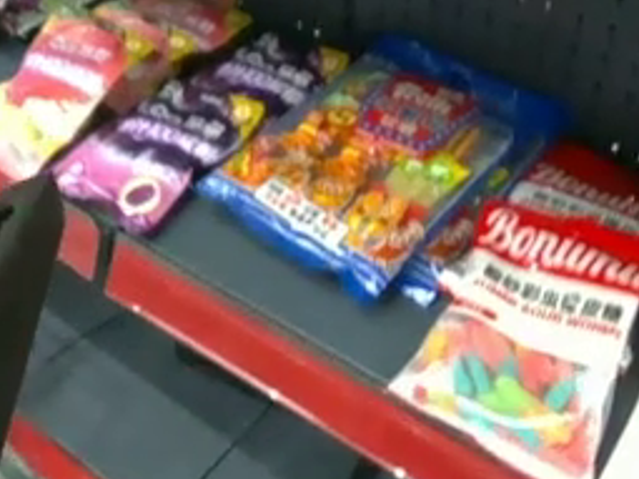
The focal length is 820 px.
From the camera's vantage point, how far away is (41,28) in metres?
0.736

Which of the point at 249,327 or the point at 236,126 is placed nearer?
the point at 249,327

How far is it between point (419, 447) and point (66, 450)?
0.585m

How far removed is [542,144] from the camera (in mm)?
643

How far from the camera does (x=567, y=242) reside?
0.517 metres

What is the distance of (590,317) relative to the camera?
19.05 inches

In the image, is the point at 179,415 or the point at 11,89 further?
the point at 179,415

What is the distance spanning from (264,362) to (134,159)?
196 millimetres

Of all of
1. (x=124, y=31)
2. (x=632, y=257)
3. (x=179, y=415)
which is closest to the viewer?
(x=632, y=257)

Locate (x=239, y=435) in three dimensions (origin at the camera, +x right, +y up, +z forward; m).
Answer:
(-0.089, -0.225, 0.954)

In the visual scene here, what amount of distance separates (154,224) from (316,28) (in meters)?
0.280

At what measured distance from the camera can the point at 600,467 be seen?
464 mm

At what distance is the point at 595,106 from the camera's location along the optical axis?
25.22 inches

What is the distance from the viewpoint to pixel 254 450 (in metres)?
0.941

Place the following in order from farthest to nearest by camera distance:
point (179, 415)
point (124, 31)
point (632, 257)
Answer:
1. point (179, 415)
2. point (124, 31)
3. point (632, 257)

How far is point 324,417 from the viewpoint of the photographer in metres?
0.526

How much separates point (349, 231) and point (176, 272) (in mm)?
125

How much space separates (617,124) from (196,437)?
578 mm

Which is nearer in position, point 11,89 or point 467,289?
point 467,289

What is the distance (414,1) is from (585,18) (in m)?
0.146

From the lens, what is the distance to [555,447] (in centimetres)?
46.0

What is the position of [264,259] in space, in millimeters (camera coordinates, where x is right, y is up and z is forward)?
(-36, -14, 574)

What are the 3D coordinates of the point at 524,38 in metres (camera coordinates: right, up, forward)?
(0.161, 0.155, 0.643)
